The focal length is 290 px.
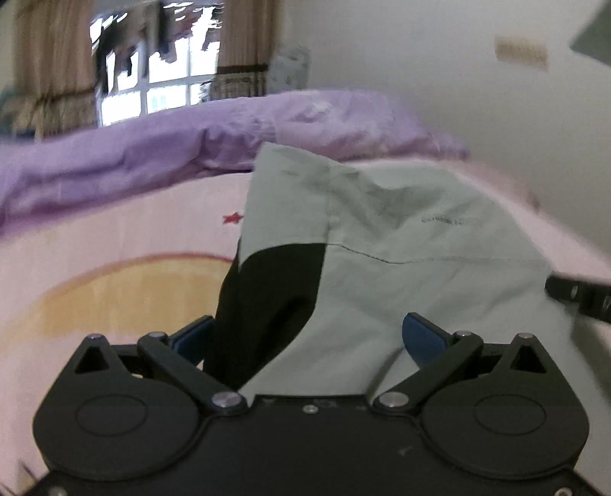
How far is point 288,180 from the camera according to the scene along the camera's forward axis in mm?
196

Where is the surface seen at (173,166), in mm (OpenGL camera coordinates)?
(-205, 124, -381)

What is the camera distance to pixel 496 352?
3.15 inches

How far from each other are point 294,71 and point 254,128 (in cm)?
207.1

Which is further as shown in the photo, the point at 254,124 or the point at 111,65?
the point at 111,65

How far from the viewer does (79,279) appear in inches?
7.05

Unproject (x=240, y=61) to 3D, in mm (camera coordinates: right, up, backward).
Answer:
(-608, 1618, -2031)

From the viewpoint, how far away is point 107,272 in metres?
0.191

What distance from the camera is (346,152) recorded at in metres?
0.489

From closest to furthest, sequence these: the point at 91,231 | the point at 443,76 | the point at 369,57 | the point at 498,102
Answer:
1. the point at 91,231
2. the point at 498,102
3. the point at 443,76
4. the point at 369,57

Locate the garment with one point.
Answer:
(401, 244)

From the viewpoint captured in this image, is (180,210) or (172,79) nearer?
(180,210)

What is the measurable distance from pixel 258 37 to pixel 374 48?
120.3 cm

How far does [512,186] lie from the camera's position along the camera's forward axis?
1.594 feet

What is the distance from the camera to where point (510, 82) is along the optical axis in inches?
33.15

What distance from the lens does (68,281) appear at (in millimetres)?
175

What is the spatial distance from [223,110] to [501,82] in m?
1.153

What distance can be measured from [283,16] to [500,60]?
2087 mm
